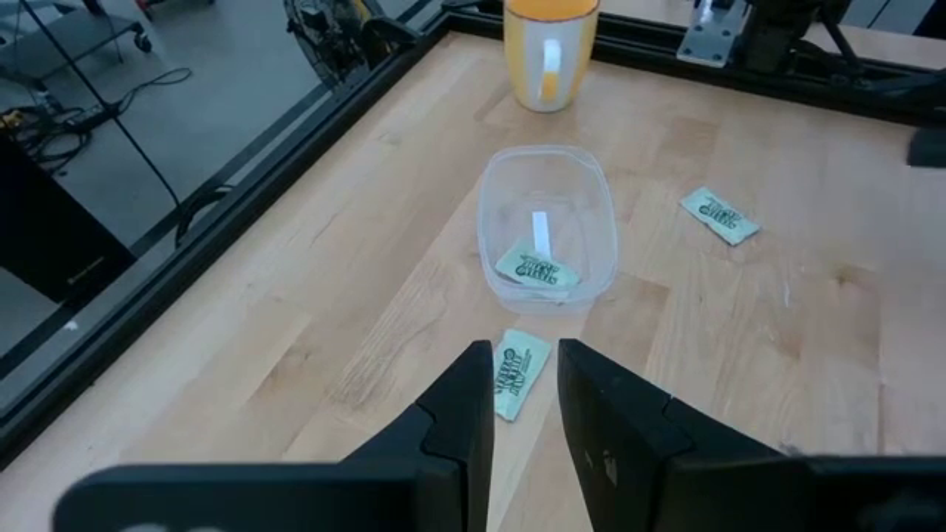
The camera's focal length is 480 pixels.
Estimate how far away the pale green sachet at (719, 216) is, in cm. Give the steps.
True size ≈ 5.8 cm
Endpoints: (690, 195), (747, 237)
Size in the image = √((747 - 690)² + (237 - 195)²) = 71 px
Distance from the camera = focal length · true size / size in the image = 480 · 5.8 / 71 = 39.2 cm
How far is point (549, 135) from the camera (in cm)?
47.2
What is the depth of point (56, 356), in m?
0.328
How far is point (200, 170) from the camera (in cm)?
174.5
